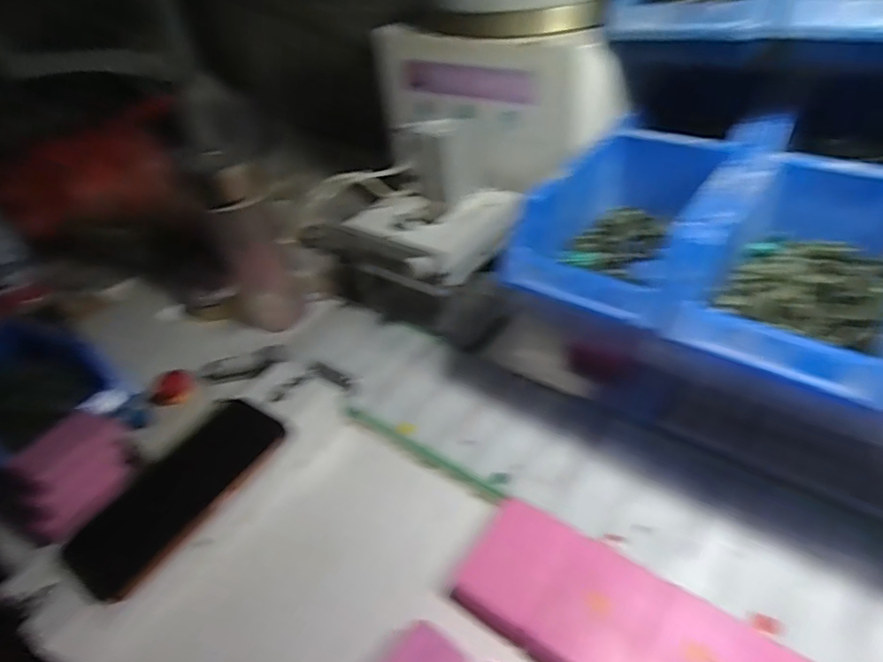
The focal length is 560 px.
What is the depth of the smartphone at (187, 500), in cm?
41.8
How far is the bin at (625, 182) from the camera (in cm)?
42.4
